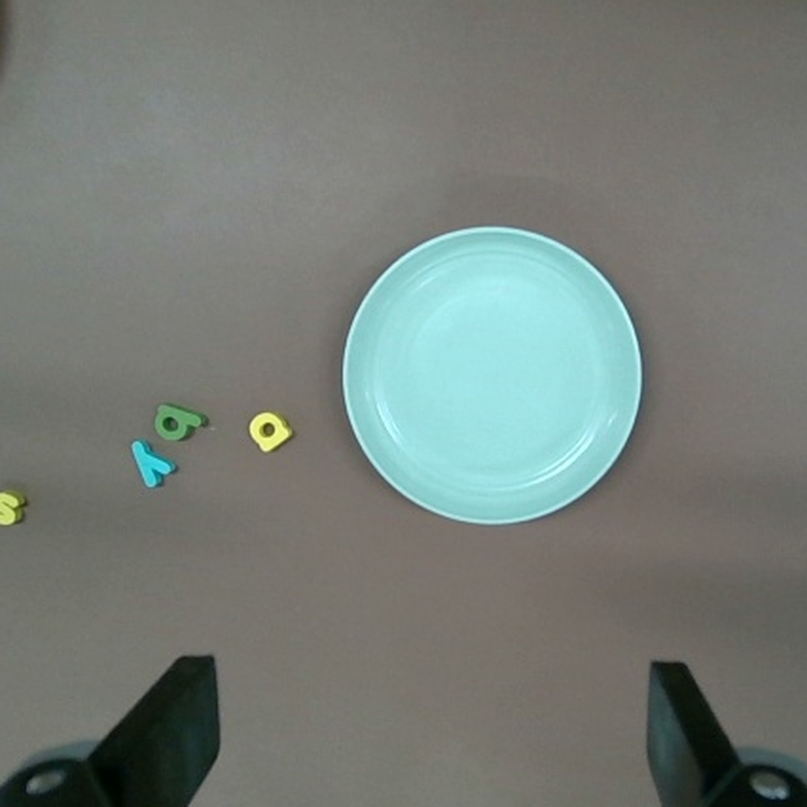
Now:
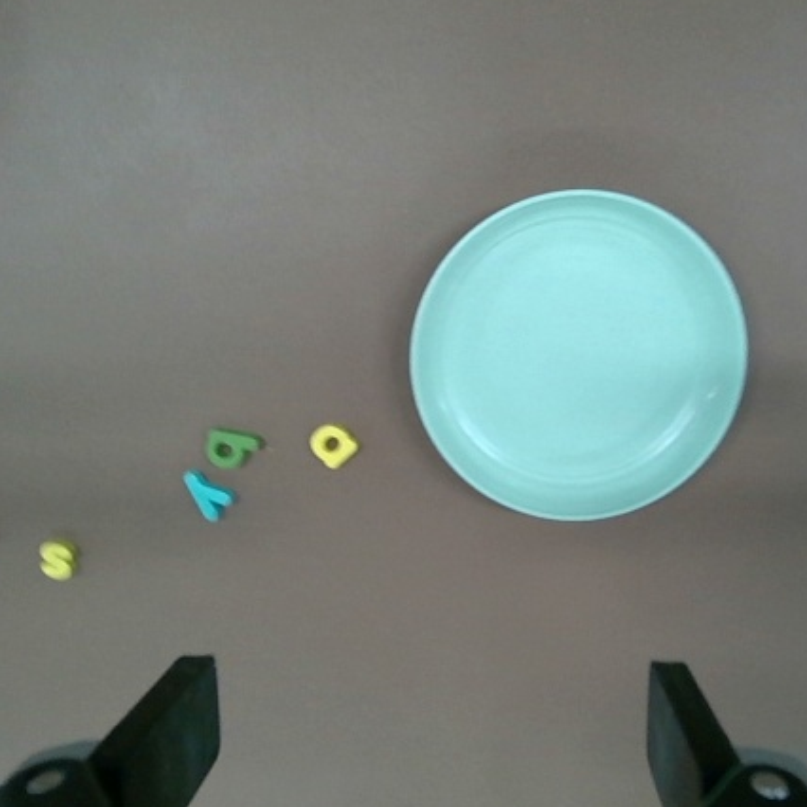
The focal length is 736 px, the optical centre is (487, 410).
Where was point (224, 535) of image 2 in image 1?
[161, 502]
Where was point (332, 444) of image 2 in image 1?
[268, 429]
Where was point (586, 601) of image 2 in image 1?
[483, 603]
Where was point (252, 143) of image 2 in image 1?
[231, 155]
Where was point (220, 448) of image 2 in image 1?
[168, 421]
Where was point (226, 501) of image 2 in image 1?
[167, 470]
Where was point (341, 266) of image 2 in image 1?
[296, 271]
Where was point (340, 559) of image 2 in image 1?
[263, 537]
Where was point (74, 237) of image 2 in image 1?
[64, 219]
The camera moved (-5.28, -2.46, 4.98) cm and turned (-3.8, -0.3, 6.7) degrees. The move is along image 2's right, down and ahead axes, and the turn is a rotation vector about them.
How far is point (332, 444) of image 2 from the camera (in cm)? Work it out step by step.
Match in image 1: (268, 429)
Lens distortion: small
Without the rotation = (268, 429) rotated by (3.8, 0.3, -6.7) degrees = (273, 405)
Shift in x = 273 - 332 = -59 px
Pixels from centre = 273 - 487 = -214 px
Depth = (focal length * move right - pixels from centre * move ahead) / shift = (736 * (-5.28) - (-214) * 4.98) / (-59) = (-3886.08 - (-1065.72)) / (-59) = -2820.36 / (-59) = 47.8 cm
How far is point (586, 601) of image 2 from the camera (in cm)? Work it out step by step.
Match in image 1: (483, 603)
Lens distortion: small
Without the rotation = (483, 603) rotated by (3.8, 0.3, -6.7) degrees = (506, 551)
Shift in x = 506 - 586 = -80 px
Pixels from centre = 506 - 487 = 19 px
Depth = (focal length * move right - pixels from centre * move ahead) / shift = (736 * (-5.28) - 19 * 4.98) / (-80) = (-3886.08 - 94.62) / (-80) = -3980.7 / (-80) = 49.8 cm
